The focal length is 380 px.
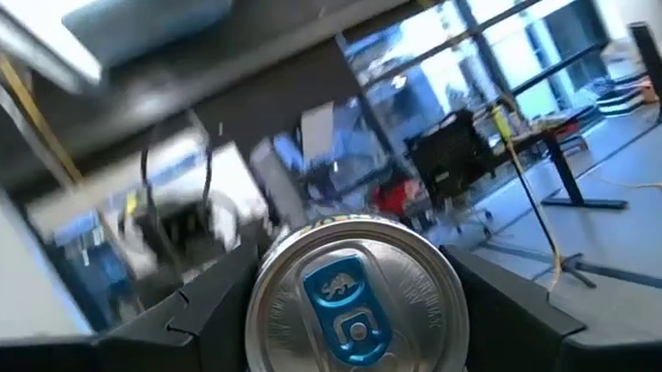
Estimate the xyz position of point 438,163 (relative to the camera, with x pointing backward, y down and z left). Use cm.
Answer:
(-230.7, -13.7, -64.5)

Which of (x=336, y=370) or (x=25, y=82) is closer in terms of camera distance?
(x=336, y=370)

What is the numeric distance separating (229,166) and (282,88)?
86.3 centimetres

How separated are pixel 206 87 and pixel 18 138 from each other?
1579 mm

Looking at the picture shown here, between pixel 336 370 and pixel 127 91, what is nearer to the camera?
pixel 336 370

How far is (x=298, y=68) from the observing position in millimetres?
3542

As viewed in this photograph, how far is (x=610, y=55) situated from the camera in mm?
4284

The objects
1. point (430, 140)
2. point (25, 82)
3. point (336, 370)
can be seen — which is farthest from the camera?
point (25, 82)

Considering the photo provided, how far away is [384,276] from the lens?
0.089 metres

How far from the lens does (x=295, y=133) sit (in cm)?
354.3

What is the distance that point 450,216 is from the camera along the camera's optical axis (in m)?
3.510

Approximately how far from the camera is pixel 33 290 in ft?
9.891

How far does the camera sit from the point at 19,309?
2879 mm

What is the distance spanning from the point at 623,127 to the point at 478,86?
148.0 centimetres

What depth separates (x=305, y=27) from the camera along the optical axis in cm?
350.5

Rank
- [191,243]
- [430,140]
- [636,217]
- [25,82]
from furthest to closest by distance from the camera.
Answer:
1. [25,82]
2. [636,217]
3. [430,140]
4. [191,243]

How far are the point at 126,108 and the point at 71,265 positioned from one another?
1428mm

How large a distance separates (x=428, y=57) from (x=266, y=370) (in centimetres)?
416.7

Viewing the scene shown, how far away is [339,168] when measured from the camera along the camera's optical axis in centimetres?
366.6

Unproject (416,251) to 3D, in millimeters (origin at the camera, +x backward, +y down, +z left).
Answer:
(-90, 15, -20)

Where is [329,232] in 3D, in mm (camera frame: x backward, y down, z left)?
(-90, 11, 0)

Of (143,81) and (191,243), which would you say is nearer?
(191,243)

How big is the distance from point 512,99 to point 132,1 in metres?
3.666
